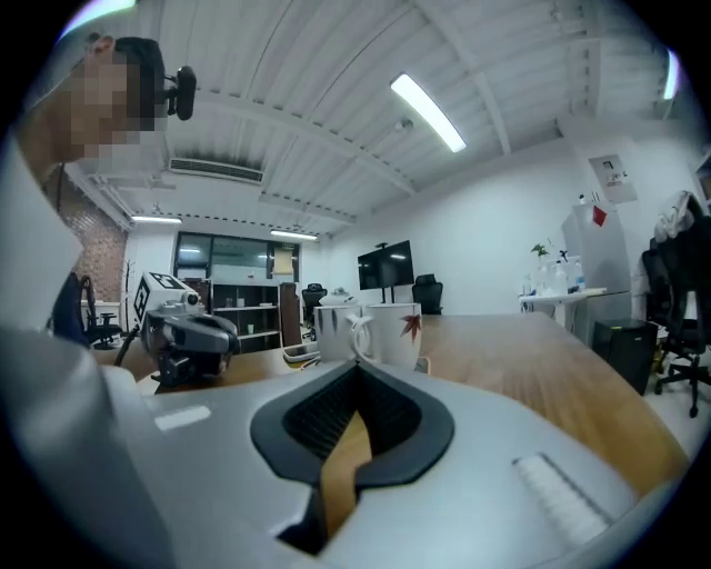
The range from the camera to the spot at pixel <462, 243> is 2.28 meters.
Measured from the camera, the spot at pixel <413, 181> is 2.83 meters away.
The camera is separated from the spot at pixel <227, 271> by 3.90 meters.
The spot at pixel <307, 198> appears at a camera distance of 3.32 meters.
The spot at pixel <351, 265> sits 4.33 meters from the camera.
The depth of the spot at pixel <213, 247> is 3.70 meters.
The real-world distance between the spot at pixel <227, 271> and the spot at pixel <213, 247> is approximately 0.79 meters.
